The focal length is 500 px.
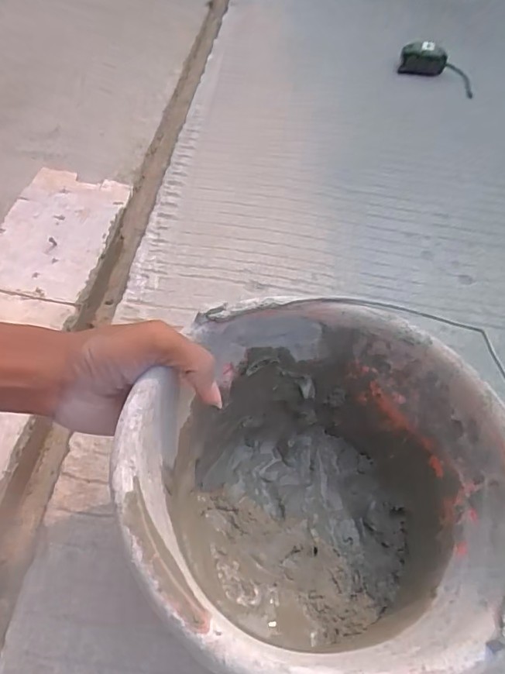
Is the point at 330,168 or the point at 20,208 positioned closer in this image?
the point at 20,208

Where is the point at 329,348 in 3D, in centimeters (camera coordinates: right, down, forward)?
(5.9, 0.9, 38.8)

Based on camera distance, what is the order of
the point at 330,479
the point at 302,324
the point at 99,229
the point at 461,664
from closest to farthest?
the point at 461,664, the point at 302,324, the point at 330,479, the point at 99,229

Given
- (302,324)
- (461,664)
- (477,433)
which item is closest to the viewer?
(461,664)

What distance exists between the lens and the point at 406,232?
2.306 feet

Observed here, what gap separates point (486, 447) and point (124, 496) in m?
0.228

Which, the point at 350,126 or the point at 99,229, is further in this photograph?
the point at 350,126

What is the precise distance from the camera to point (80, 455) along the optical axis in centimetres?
45.0

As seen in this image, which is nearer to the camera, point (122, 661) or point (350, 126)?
point (122, 661)

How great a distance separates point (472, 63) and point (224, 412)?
108.9 centimetres

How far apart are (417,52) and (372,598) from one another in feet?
3.583

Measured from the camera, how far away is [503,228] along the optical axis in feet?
2.401

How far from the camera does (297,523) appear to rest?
1.305 feet

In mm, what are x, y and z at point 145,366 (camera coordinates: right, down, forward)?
(-66, 18, 310)

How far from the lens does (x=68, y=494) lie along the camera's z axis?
42.9 centimetres

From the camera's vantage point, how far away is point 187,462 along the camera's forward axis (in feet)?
1.221

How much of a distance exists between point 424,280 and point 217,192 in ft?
1.031

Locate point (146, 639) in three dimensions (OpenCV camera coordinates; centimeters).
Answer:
(-7.6, 21.6, 36.1)

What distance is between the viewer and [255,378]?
0.389m

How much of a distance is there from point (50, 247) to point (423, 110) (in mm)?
810

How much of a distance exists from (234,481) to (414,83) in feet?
3.237

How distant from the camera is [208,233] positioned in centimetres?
66.4

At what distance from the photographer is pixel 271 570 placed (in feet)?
1.247
